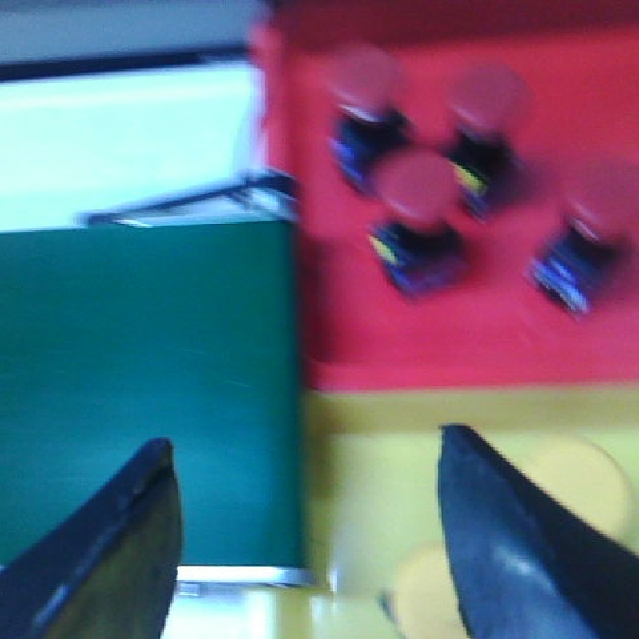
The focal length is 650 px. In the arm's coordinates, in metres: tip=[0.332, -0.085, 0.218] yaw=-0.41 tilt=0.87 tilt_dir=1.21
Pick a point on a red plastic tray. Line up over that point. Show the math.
Red plastic tray: pixel (638, 92)
Where the gripper would land: (346, 601)
Error right in the image ≈ 0.193 m
Error up in the image ≈ 0.281 m
Image right, in the arm's axes = (cos(yaw), sin(yaw)) = (cos(-0.41), sin(-0.41)) = (0.917, -0.399)
Image up, in the arm's axes = (-sin(yaw), cos(yaw)) = (0.399, 0.917)
Move = error right * image right + error up * image up = 0.193 * (0.917, -0.399) + 0.281 * (0.399, 0.917) = (0.289, 0.181) m
New position = tip + move = (0.332, -0.085) + (0.289, 0.181) = (0.621, 0.096) m
Distance to move = sqrt(0.289^2 + 0.181^2) = 0.341 m
Lined up before moving (within 0.02 m)? 0.341 >= 0.02, so no
